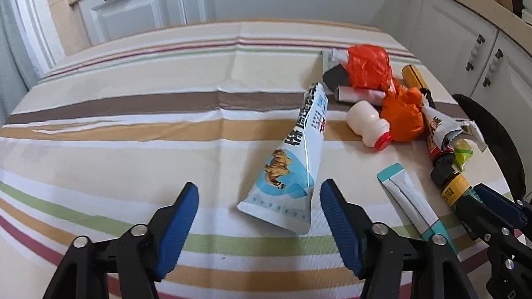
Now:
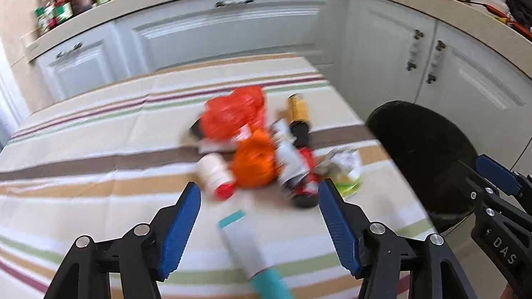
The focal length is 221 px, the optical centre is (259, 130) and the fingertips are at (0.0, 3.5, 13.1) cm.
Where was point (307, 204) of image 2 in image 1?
[444, 166]
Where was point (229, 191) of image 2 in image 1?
[386, 142]
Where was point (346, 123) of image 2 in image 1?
[448, 101]
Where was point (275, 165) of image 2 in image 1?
[426, 121]
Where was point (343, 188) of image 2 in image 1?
[463, 153]
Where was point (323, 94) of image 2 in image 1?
[424, 71]
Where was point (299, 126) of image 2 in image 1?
[426, 93]
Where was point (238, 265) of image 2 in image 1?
[407, 222]
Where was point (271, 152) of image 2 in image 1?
[419, 109]
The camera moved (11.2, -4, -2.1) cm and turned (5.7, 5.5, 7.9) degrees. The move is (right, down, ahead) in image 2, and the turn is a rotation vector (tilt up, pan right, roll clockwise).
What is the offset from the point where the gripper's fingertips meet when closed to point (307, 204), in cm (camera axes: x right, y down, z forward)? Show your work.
In image 1: (444, 166)
Lens distortion: too large to triangulate
Depth by eye ≈ 16.8 cm
Right of the camera ≈ 3.9 cm
Down from the camera ≈ 6.0 cm
Offset = (right, down, depth) - fingertips = (3.9, 6.0, 16.8) - (0.0, 3.5, 13.1) = (3.9, 2.5, 3.7) cm
Is that point where the fingertips would close? no
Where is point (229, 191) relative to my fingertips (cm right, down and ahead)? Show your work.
In image 1: (386, 142)
Lens distortion: too large to triangulate
Depth by eye ≈ 18.2 cm
Right of the camera ≈ -2.5 cm
Down from the camera ≈ 5.2 cm
Offset = (right, down, depth) - fingertips = (-2.5, 5.2, 18.2) - (0.0, 3.5, 13.1) = (-2.5, 1.7, 5.1) cm
Is that point where the fingertips would close? no
